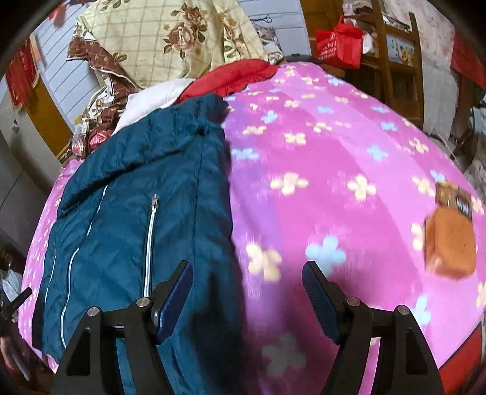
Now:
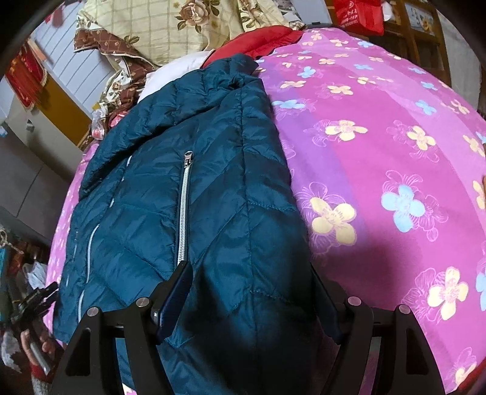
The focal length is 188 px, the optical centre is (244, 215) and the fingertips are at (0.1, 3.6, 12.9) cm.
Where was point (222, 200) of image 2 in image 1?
[177, 247]
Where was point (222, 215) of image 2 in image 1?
[176, 260]
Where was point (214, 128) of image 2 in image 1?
[177, 177]
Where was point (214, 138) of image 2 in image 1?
[176, 187]
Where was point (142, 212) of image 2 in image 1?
[116, 246]
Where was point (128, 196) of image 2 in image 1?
[104, 228]
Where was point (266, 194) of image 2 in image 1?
[208, 247]
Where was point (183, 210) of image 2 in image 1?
[149, 249]
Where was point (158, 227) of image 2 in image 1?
[129, 261]
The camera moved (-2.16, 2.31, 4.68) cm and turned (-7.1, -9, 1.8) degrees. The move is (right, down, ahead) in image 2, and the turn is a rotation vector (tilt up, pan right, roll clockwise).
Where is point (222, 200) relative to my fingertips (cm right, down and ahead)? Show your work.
In image 1: (177, 247)
Lens distortion: too large to triangulate
Depth by eye ≈ 14.9 cm
Right of the camera = (x - centre x) · depth / focal length = (222 - 244) · 14.9 / 188 = -1.7 cm
Down from the camera = (y - centre y) · depth / focal length = (200 - 215) · 14.9 / 188 = -1.2 cm
Offset = (right, down, depth) - fingertips = (-1.7, -1.2, 14.9) - (0.1, 3.6, 12.9) = (-1.8, -4.8, 2.0) cm
Between the fingers? no
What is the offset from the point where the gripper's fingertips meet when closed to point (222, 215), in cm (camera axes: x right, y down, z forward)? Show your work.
In image 1: (176, 260)
Lens distortion: too large to triangulate
Depth by eye ≈ 14.1 cm
Right of the camera = (x - centre x) · depth / focal length = (222 - 244) · 14.1 / 188 = -1.6 cm
Down from the camera = (y - centre y) · depth / focal length = (215 - 215) · 14.1 / 188 = 0.0 cm
Offset = (right, down, depth) - fingertips = (-1.6, 0.0, 14.1) - (0.1, 3.6, 12.9) = (-1.7, -3.6, 1.2) cm
Between the fingers? no
